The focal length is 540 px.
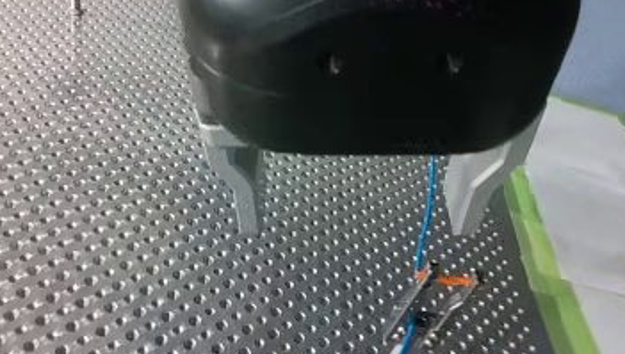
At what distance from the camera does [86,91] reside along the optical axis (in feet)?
1.876

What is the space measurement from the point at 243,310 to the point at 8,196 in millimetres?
212

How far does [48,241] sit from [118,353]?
113 millimetres

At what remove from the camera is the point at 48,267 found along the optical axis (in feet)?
1.317

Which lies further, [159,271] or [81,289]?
[159,271]

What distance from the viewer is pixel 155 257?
0.435 meters

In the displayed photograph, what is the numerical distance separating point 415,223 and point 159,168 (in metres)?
0.261

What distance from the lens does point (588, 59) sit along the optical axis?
1.023 metres

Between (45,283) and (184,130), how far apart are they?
22.4 cm

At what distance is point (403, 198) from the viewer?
1.905 ft

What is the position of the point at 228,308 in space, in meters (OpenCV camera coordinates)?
(-0.065, 0.102, 0.416)

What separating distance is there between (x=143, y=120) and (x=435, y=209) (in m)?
0.321

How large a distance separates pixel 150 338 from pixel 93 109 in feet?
0.896

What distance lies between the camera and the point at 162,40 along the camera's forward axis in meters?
0.692

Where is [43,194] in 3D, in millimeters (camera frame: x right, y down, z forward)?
(-225, 15, 456)

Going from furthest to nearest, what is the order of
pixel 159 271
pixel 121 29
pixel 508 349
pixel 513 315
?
pixel 121 29 > pixel 513 315 > pixel 508 349 > pixel 159 271

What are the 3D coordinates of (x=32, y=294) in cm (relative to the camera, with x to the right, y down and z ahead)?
(-19.7, 8.3, 38.2)

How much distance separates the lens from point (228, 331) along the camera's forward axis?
401 mm

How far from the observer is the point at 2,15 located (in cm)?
63.5

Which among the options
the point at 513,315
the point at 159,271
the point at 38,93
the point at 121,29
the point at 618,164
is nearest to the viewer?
the point at 159,271

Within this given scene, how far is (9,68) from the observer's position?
1.856 feet

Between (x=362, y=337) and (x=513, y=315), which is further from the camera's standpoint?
(x=513, y=315)

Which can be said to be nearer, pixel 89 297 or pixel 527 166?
pixel 89 297
